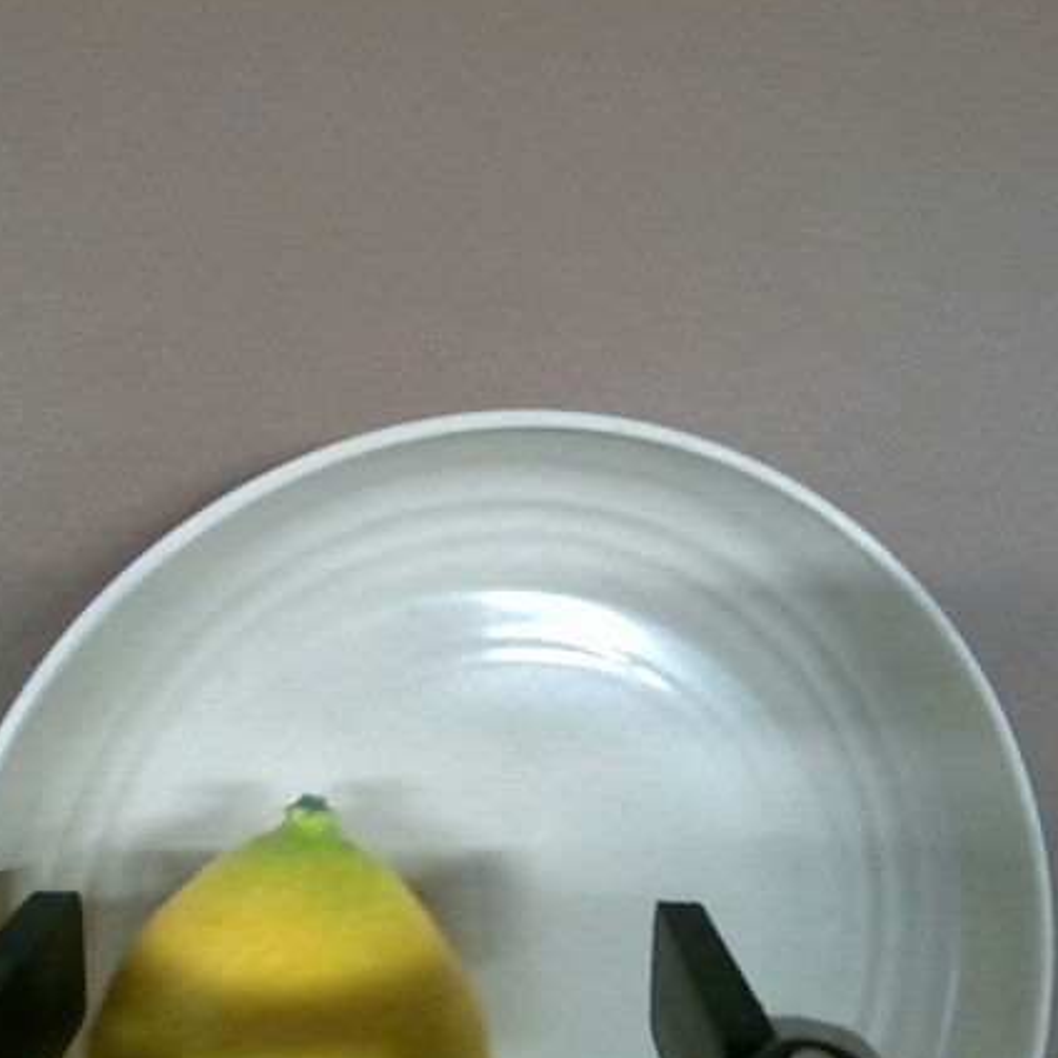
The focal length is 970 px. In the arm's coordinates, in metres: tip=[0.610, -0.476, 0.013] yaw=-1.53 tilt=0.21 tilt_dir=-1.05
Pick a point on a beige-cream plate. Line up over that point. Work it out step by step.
Beige-cream plate: at (747, 722)
Where the gripper would land: (368, 947)
Offset right in the picture ~ 0.072 m
Offset up in the picture ~ 0.035 m
Picture right, in the arm's axes = (cos(yaw), sin(yaw)) = (cos(-1.53), sin(-1.53)) = (0.041, -0.999)
Picture up, in the arm's axes = (-sin(yaw), cos(yaw)) = (0.999, 0.041)
Move = offset right * picture right + offset up * picture up = 0.072 * (0.041, -0.999) + 0.035 * (0.999, 0.041) = (0.038, -0.070) m
New position = tip + move = (0.610, -0.476) + (0.038, -0.070) = (0.648, -0.546) m
Length of the move = sqrt(0.038**2 + (-0.070)**2) = 0.080 m
Lined up before moving (within 0.02 m)? 0.080 >= 0.02, so no
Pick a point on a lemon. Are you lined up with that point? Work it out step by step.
Lemon: at (290, 1011)
Where the gripper would land: (368, 947)
Offset right in the picture ~ -0.015 m
Offset up in the picture ~ 0.006 m (measured parallel to the ground, though from here the point appears below the landing spot)
Picture right, in the arm's axes = (cos(yaw), sin(yaw)) = (cos(-1.53), sin(-1.53)) = (0.041, -0.999)
Picture up, in the arm's axes = (-sin(yaw), cos(yaw)) = (0.999, 0.041)
Move = offset right * picture right + offset up * picture up = -0.015 * (0.041, -0.999) + 0.006 * (0.999, 0.041) = (0.005, 0.015) m
New position = tip + move = (0.610, -0.476) + (0.005, 0.015) = (0.615, -0.461) m
Length of the move = sqrt(0.005**2 + 0.015**2) = 0.016 m
Lined up (within 0.02 m)? 0.016 < 0.02, so yes
